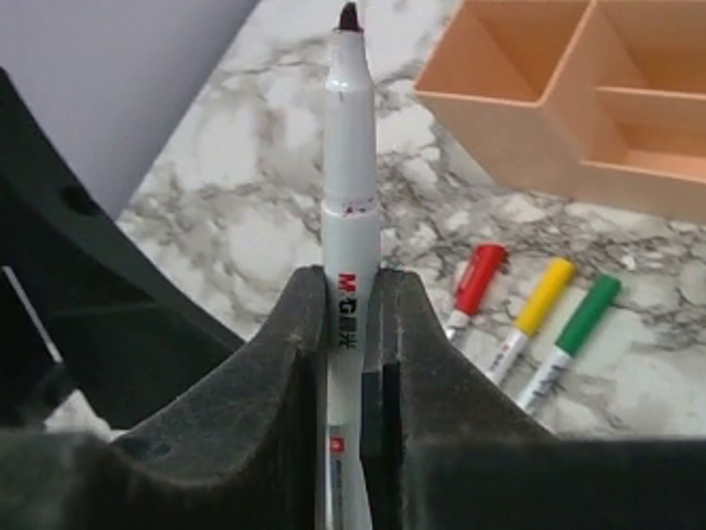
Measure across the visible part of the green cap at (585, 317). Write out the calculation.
Physical size ≈ 4.2 cm
Edge pixels: (563, 350), (614, 277)
Size in pixels = √((614 - 563)² + (350 - 277)²) = 89 px
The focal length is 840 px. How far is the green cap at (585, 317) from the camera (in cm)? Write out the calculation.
Depth = focal length · physical size / size in pixels = 840 · 4.2 / 89 = 39.6 cm
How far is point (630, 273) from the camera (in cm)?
40.1
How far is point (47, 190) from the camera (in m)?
0.20
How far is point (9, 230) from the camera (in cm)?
19.8
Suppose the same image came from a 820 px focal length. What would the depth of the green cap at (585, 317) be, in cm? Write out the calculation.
Depth = focal length · physical size / size in pixels = 820 · 4.2 / 89 = 38.7 cm
